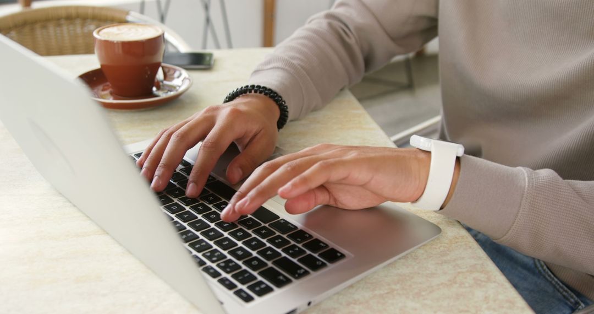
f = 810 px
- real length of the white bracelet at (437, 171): 0.07 m
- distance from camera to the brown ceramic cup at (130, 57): 0.98 m
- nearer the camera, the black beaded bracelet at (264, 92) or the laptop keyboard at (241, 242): the laptop keyboard
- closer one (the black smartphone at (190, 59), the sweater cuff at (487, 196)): the sweater cuff
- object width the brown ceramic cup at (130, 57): 0.08 m
